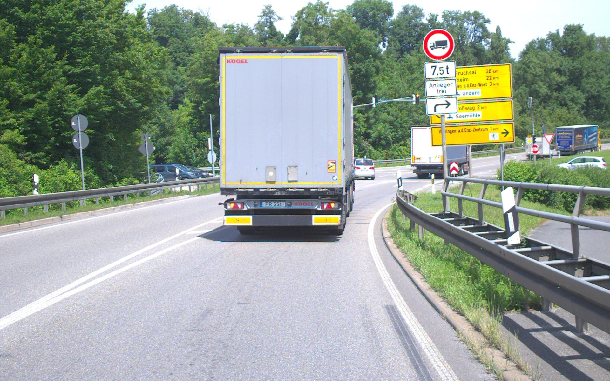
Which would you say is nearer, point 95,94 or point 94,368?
point 94,368

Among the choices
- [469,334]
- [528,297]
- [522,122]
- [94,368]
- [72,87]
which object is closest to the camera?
[94,368]

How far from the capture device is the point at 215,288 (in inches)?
541

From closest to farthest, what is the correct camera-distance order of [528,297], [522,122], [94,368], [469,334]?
1. [94,368]
2. [469,334]
3. [528,297]
4. [522,122]

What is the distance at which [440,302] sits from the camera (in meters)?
12.2

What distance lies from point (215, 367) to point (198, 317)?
274 cm

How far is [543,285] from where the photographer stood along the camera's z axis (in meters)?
9.20

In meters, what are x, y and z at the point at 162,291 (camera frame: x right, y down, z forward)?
(-1.75, 1.30, 13.52)

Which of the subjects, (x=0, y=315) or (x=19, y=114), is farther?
(x=19, y=114)

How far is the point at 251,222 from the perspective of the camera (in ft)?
71.5

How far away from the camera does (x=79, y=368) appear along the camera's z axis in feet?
27.7

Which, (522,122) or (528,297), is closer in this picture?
(528,297)

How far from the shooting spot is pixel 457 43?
20.6 metres

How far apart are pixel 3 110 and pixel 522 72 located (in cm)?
1875

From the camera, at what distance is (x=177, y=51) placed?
5081 cm

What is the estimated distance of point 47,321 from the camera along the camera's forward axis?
10.6m

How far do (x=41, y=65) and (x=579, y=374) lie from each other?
116 feet

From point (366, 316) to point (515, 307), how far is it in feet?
5.13

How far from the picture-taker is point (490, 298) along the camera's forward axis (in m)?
10.9

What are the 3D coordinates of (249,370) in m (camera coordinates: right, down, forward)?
(-0.40, 1.37, 8.17)

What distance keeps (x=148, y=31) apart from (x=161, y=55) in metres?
2.00

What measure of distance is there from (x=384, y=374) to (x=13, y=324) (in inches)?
166

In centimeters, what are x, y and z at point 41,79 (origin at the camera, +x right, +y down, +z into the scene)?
(-982, -399, 4089)
